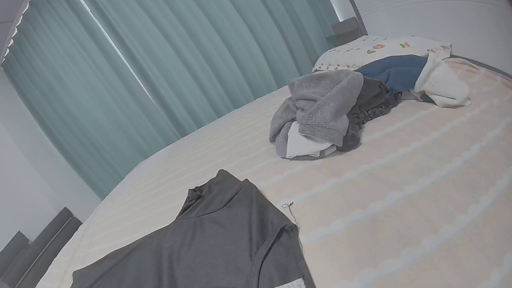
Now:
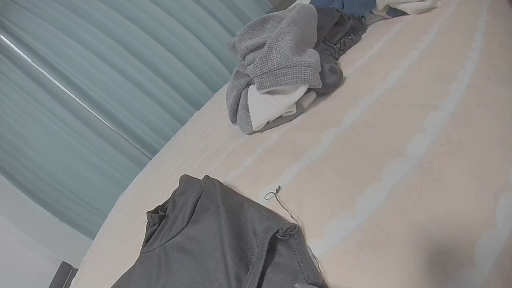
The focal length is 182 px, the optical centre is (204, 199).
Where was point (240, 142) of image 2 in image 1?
[273, 161]
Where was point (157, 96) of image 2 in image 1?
[201, 82]
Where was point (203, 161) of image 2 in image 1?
[240, 163]
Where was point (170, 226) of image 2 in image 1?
[207, 204]
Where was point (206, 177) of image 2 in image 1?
[246, 180]
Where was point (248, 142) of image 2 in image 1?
[279, 163]
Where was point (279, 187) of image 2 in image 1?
[292, 203]
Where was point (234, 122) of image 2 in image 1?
[272, 141]
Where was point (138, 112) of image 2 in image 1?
[180, 92]
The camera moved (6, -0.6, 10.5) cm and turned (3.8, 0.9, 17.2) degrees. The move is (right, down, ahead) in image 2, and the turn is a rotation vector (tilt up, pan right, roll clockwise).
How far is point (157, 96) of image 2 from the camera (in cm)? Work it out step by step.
Same point in image 1: (201, 82)
Lens distortion: too large to triangulate
Depth by eye ≈ 130.1 cm
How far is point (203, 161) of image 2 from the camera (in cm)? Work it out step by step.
Same point in image 1: (240, 163)
Lens distortion: small
With the camera's turn undone = (240, 163) rotated by (-3.8, -0.9, -17.2) degrees = (226, 167)
Shift in x = 226 − 203 = 23 px
Pixels from centre = 226 − 204 = 22 px
Depth = (focal length × move right − pixels from centre × move ahead) ÷ shift = (182 × 6 − 22 × 10.5) ÷ 23 = (1092 − 231) ÷ 23 = 861 ÷ 23 = 37.4 cm
